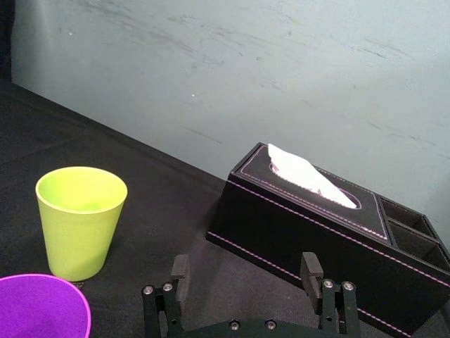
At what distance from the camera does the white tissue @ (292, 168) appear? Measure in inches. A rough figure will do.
13
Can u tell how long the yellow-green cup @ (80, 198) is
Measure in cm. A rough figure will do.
9
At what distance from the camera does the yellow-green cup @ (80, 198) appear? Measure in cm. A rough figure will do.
25
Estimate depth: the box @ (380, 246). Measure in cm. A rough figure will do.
26
